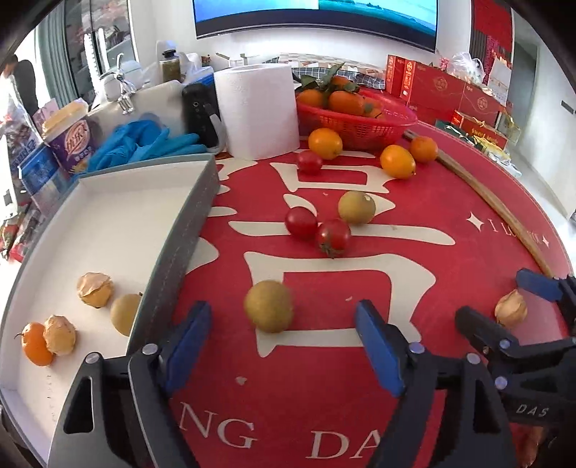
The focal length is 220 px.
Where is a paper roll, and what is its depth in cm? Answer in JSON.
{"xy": [257, 112], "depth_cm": 18.1}
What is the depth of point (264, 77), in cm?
15.5
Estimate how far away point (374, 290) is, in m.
0.128
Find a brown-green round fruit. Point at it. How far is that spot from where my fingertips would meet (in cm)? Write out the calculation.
Where the fingertips would meet: pixel (282, 303), depth ≈ 13.1 cm
Brown-green round fruit: pixel (268, 306), depth ≈ 10.4 cm
Ahead = object depth - fingertip depth = 10.4 - 13.1 = -2.7 cm
Right of the fingertips ≈ -0.7 cm
Down from the fingertips ≈ -0.6 cm
Straight-line distance = sqrt(ahead^2 + right^2 + down^2) = sqrt((-2.7)^2 + (-0.7)^2 + (-0.6)^2) = 2.9 cm
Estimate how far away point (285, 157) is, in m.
0.223
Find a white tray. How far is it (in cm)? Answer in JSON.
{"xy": [180, 245], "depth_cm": 12.8}
